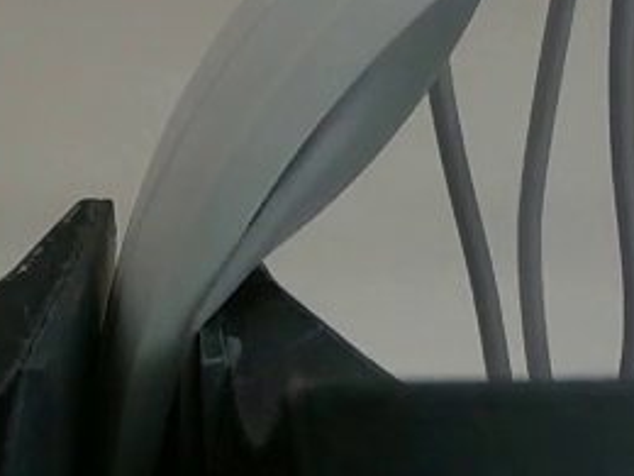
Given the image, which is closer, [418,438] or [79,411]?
[418,438]

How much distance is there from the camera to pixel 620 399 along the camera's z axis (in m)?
0.036

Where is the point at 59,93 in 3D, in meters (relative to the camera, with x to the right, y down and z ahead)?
(-0.145, -0.080, 0.520)

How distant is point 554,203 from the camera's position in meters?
0.637

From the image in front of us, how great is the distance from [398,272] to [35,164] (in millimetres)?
255

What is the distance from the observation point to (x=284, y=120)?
94mm

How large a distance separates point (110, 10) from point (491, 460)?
484 millimetres

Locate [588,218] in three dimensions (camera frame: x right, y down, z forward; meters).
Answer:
(0.176, -0.015, 0.650)

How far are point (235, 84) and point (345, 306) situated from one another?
588mm

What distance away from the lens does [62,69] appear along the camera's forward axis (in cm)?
50.8

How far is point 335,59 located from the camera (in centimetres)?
9.3

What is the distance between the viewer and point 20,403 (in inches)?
2.76

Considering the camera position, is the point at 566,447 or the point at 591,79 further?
the point at 591,79

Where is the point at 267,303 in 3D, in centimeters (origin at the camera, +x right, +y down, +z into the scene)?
(-0.5, 0.7, 9.9)

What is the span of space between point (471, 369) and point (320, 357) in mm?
684

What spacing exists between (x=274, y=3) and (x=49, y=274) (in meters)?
0.039

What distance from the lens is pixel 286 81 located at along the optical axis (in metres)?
0.093

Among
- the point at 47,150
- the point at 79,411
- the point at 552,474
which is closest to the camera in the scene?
the point at 552,474

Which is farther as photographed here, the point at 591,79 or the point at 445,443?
the point at 591,79

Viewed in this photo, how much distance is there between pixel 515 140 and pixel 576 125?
0.037 metres

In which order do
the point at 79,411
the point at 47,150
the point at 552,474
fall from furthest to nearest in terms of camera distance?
the point at 47,150
the point at 79,411
the point at 552,474

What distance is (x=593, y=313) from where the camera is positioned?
725 millimetres

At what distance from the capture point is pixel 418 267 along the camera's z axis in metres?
0.663
